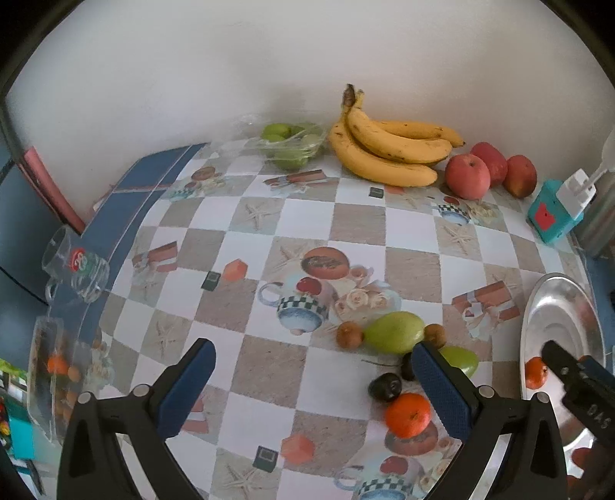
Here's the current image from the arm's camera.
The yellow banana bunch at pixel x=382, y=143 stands 0.078 m high.
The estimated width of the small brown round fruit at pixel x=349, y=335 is 0.023 m.
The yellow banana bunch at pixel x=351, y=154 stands 0.058 m high.
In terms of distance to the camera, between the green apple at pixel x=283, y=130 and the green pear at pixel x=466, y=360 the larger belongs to the green apple.
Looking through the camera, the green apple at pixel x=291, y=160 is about 0.325 m away.
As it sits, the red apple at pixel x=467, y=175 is 0.056 m tall.
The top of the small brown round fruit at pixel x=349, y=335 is 0.020 m above the table.
